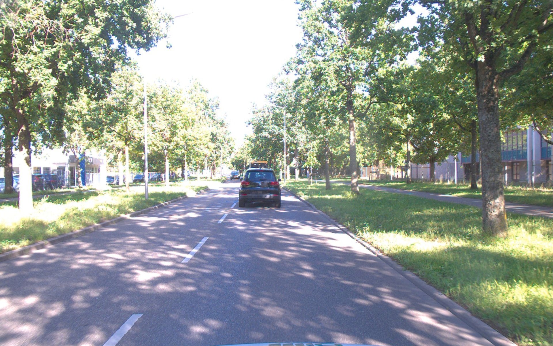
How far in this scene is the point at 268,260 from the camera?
26.6 feet

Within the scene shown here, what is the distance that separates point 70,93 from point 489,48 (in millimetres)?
12834

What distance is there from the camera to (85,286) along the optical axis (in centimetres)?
640

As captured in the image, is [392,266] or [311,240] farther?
[311,240]

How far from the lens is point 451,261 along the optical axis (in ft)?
23.7

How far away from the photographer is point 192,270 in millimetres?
7164

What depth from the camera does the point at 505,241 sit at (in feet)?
28.9

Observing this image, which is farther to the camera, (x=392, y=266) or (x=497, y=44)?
(x=497, y=44)

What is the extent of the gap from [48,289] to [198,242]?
402 centimetres

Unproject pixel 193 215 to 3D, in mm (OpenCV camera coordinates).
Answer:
(-3174, 1547, 16806)

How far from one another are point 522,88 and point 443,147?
22.3 m

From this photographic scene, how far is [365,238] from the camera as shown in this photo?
34.1 feet

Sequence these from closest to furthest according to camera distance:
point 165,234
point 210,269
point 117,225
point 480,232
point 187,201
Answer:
1. point 210,269
2. point 480,232
3. point 165,234
4. point 117,225
5. point 187,201

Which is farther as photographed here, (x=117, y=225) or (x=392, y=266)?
(x=117, y=225)

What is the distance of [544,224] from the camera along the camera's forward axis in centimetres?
1111

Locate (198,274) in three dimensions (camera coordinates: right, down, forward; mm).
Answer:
(-1235, 1484, 6936)

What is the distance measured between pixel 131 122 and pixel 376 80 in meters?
14.3

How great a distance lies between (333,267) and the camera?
24.7 ft

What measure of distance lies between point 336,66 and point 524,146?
48450 millimetres

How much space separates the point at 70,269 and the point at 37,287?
3.83 ft

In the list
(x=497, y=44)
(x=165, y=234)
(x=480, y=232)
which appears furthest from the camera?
(x=165, y=234)

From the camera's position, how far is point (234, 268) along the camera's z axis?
293 inches

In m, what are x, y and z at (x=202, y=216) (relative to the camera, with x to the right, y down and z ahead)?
(-2.72, 1.54, 16.11)
